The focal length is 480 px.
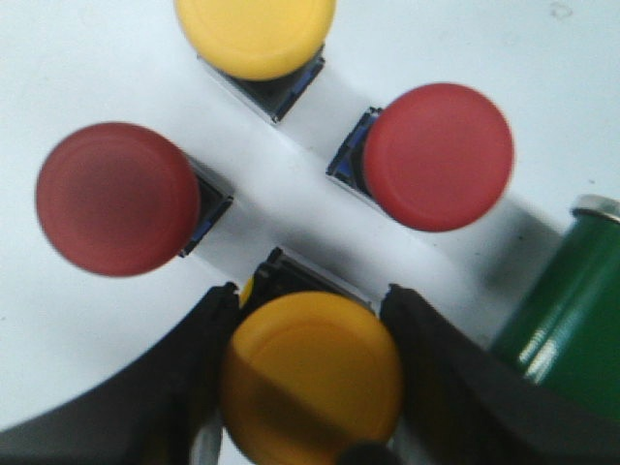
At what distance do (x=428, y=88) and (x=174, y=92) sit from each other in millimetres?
109

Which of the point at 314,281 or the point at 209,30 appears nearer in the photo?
the point at 209,30

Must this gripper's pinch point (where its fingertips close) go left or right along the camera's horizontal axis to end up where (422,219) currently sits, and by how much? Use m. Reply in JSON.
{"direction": "right", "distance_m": 0.030}

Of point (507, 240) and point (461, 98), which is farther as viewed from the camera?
point (507, 240)

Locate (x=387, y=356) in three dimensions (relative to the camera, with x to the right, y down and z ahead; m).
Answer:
(0.016, 0.030, 0.100)

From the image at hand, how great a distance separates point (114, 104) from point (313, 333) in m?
0.135

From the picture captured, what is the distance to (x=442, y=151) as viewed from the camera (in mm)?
122

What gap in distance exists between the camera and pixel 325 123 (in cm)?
19.5

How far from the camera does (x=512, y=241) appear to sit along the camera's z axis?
0.203 m

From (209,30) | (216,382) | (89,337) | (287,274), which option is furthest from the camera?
(89,337)

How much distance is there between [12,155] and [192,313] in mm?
135

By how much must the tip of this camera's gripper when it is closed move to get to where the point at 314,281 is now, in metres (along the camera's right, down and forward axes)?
(0.002, -0.012, 0.033)

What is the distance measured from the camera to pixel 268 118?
0.586 ft

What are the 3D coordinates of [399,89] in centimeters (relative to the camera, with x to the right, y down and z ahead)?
(3.7, -5.1, 19.7)

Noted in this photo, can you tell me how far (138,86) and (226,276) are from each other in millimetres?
83

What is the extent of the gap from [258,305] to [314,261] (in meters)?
0.065

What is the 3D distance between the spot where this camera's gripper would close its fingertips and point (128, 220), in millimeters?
54

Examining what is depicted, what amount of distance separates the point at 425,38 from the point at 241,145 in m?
0.087

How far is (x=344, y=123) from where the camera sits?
0.642 ft

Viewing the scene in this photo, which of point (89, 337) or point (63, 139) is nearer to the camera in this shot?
point (63, 139)

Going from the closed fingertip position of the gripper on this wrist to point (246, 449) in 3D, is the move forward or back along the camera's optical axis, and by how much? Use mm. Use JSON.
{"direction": "back", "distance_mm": 21}

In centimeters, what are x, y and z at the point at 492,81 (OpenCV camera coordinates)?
(7.6, -5.4, 20.0)

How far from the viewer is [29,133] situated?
0.187 m

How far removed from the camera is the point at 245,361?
0.322 feet

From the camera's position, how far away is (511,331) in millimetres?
142

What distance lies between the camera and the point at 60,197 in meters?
0.115

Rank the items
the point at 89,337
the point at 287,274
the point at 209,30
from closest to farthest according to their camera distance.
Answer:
the point at 209,30 < the point at 287,274 < the point at 89,337
